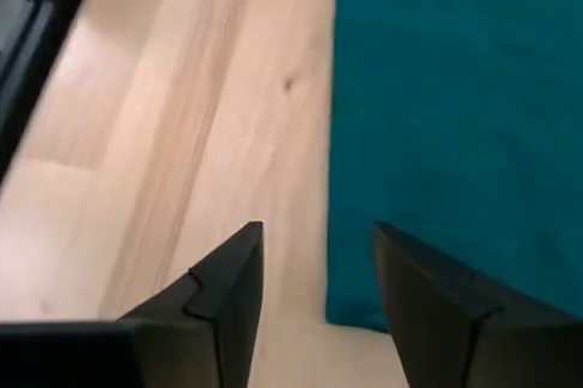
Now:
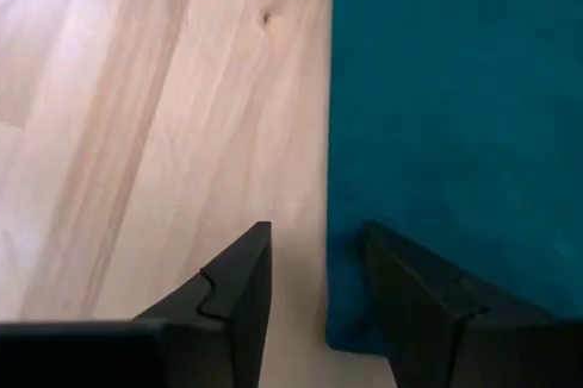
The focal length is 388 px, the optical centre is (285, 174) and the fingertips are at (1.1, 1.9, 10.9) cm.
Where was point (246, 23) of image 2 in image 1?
[272, 90]
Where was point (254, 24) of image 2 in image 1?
[279, 91]
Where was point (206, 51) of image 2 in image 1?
[241, 112]
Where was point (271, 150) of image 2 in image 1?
[292, 186]
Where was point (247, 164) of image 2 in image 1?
[274, 198]
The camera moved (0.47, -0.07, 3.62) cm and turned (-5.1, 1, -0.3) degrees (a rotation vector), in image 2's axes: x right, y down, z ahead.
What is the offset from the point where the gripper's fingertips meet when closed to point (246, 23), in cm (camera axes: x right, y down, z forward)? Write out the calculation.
Same point in image 1: (272, 90)
Lens distortion: small
Without the rotation = (272, 90) rotated by (5.1, -1, 0.3) degrees = (265, 53)
Parallax in y = 53 - 23 = 30 px
Pixels from centre = 53 - 174 = -121 px
Depth = (focal length * move down - pixels from centre * move ahead) / parallax = (388 * (-0.07) - (-121) * 3.62) / 30 = (-27.16 - (-438.02)) / 30 = 410.86 / 30 = 13.7 cm
Right of the camera = (x - centre x) * depth / focal length = (246 - 285) * 13.7 / 388 = -1.4 cm
Down from the camera = (y - centre y) * depth / focal length = (23 - 174) * 13.7 / 388 = -5.3 cm
Offset = (right, down, depth) - fingertips = (-1.4, -5.3, 13.7) - (1.1, 1.9, 10.9) = (-2.5, -7.2, 2.8) cm
Between the fingers? no
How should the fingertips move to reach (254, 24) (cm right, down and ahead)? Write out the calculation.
Same point in image 1: (279, 91)
Lens distortion: small
Without the rotation = (279, 91) rotated by (5.1, -1, 0.3) degrees = (273, 54)
Parallax in y = 54 - 24 = 30 px
Pixels from centre = 54 - 174 = -120 px
Depth = (focal length * move down - pixels from centre * move ahead) / parallax = (388 * (-0.07) - (-120) * 3.62) / 30 = (-27.16 - (-434.4)) / 30 = 407.24 / 30 = 13.6 cm
Right of the camera = (x - centre x) * depth / focal length = (254 - 285) * 13.6 / 388 = -1.1 cm
Down from the camera = (y - centre y) * depth / focal length = (24 - 174) * 13.6 / 388 = -5.3 cm
Offset = (right, down, depth) - fingertips = (-1.1, -5.3, 13.6) - (1.1, 1.9, 10.9) = (-2.2, -7.2, 2.7) cm
Between the fingers? no
